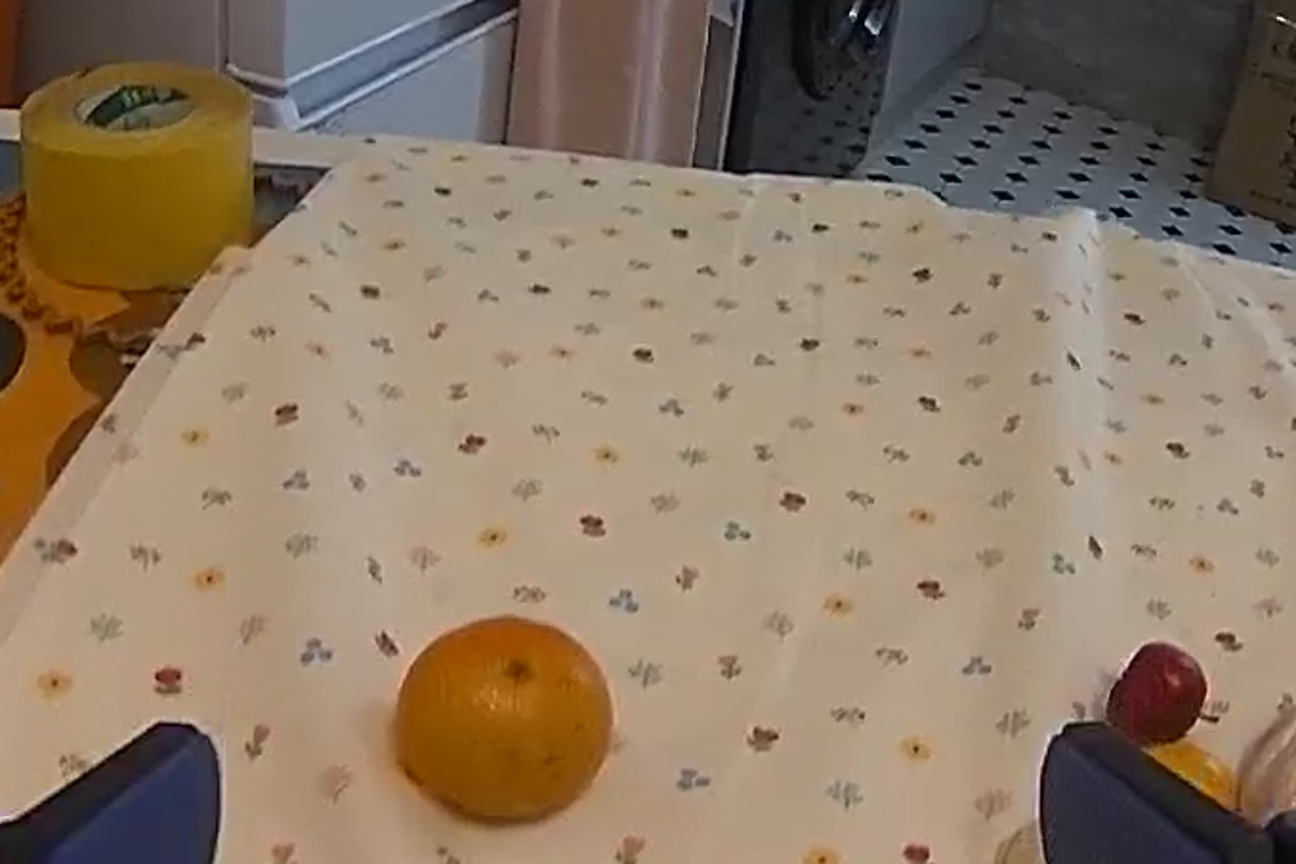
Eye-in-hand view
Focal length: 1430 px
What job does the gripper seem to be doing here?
It seems to be getting ready to pick up a piece of fruit from the table.

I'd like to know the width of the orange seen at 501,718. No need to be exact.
Somewhere near 0.04 meters.

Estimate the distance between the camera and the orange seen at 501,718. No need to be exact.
Maybe 0.27 meters.

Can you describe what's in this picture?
A gripper's two dark blue fingers reach over a table with a floral cloth, where an orange sits near other small fruit, with a roll of yellow tape at the left and a black-and-white tiled floor behind.

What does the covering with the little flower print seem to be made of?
Fabric, probably cotton

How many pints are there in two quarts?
Four pints

